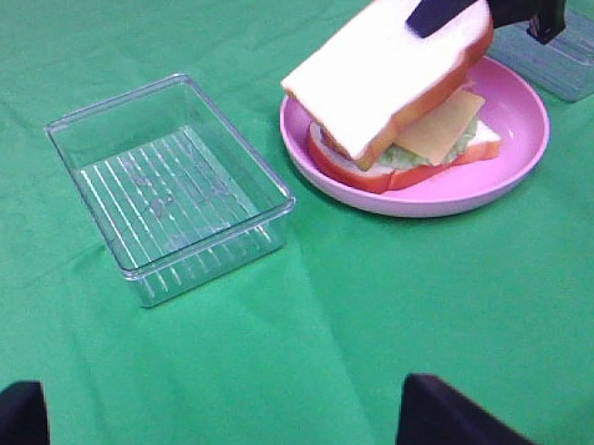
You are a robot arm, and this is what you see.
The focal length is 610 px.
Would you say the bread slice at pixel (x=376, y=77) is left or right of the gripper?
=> I'd say right.
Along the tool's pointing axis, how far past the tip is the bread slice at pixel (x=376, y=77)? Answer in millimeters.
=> Approximately 339 millimeters.
